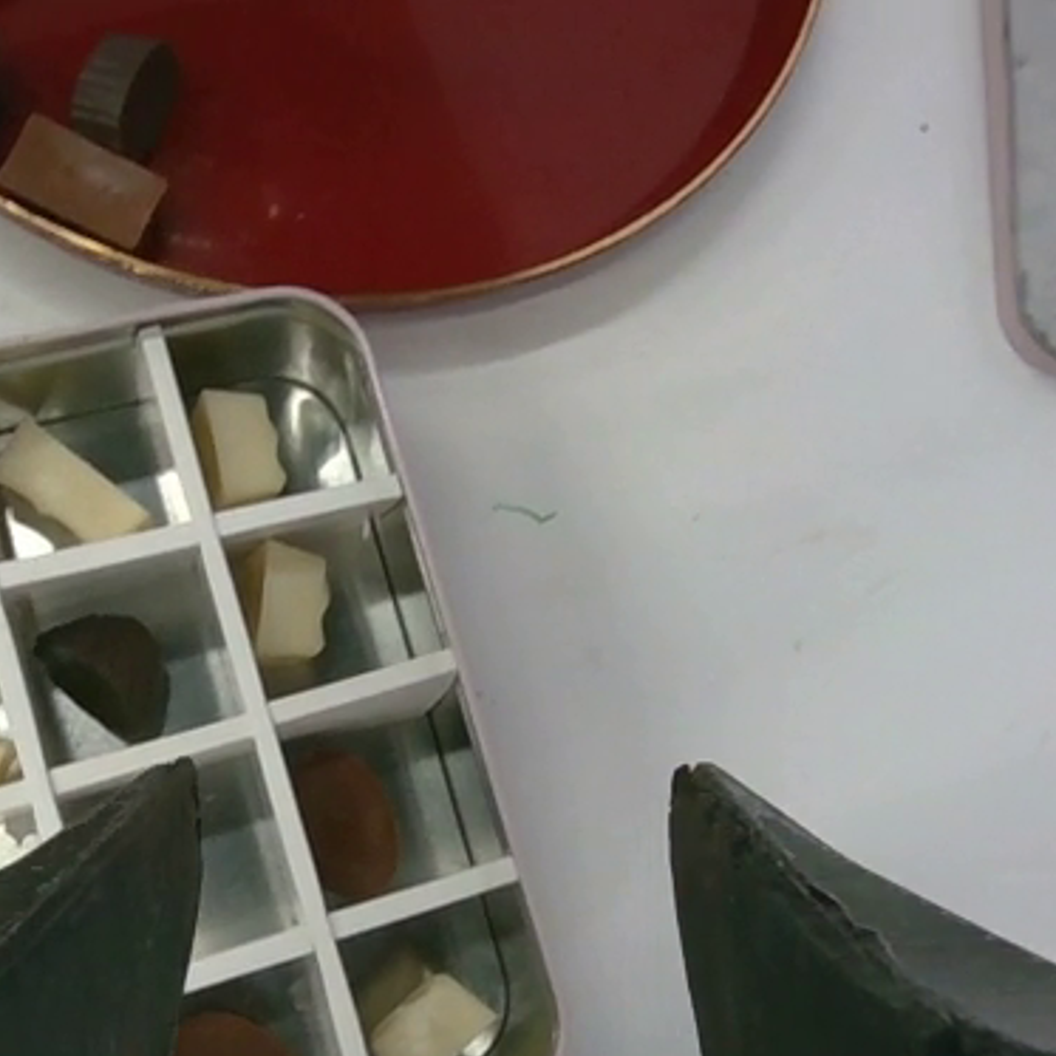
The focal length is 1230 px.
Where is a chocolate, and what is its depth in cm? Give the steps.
Position in the image: (94, 652)
Edge pixels: (62, 626), (165, 709)
Apparent size = √((165 − 62)² + (709 − 626)²) = 132 px
True size ≈ 3.0 cm
Distance = focal length × true size / apparent size = 1230 × 3.0 / 132 = 28.0 cm
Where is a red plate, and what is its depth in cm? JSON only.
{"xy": [445, 120], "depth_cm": 33.4}
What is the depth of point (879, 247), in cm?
36.2
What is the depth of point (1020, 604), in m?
0.35
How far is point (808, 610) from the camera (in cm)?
33.7
